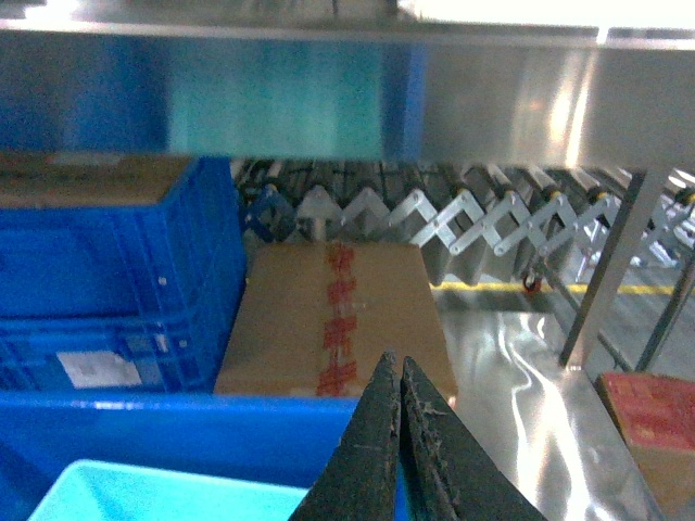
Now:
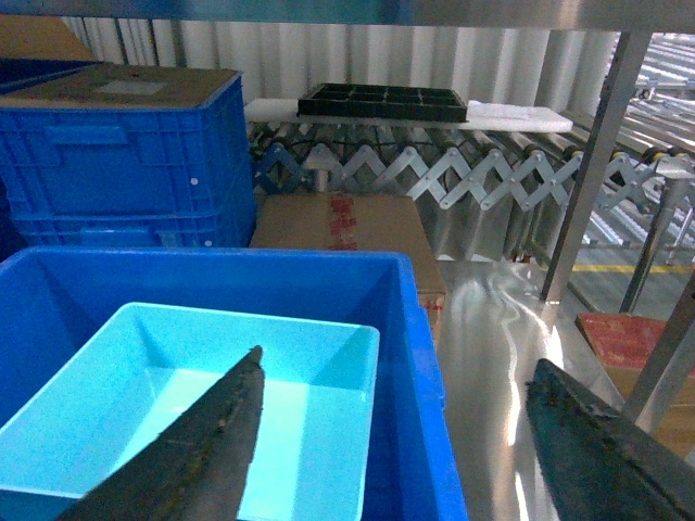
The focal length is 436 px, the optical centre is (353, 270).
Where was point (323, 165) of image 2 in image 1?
[320, 211]
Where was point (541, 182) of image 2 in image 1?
[562, 226]
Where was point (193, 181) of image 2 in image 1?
[162, 281]
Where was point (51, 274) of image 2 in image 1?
out of view
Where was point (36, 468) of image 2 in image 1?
out of view
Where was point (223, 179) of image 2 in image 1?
[199, 267]
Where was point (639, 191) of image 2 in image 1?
[669, 235]
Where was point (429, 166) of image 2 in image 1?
[438, 210]
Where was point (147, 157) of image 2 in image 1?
[104, 259]
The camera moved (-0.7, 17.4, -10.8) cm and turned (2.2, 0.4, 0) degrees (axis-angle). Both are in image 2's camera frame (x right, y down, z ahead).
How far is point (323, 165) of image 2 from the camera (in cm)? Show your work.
In image 1: (320, 211)
Lens distortion: small
With the camera's turn undone = (320, 211) rotated by (-2.2, -0.4, 0) degrees = (317, 228)
Shift in y = 228 - 165 = 63 px
Pixels from centre = 228 - 270 = -42 px
Depth = (focal length * move down - pixels from centre * move ahead) / shift = (436 * 17.4 - (-42) * (-10.8)) / 63 = (7586.4 - 453.6) / 63 = 7132.8 / 63 = 113.2 cm
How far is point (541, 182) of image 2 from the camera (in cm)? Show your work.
In image 1: (562, 226)
Lens distortion: small
With the camera's turn undone = (562, 226) rotated by (-2.2, -0.4, 0) degrees = (558, 243)
Shift in y = 243 - 182 = 61 px
Pixels from centre = 243 - 270 = -27 px
Depth = (focal length * move down - pixels from centre * move ahead) / shift = (436 * 17.4 - (-27) * (-10.8)) / 61 = (7586.4 - 291.6) / 61 = 7294.8 / 61 = 119.6 cm
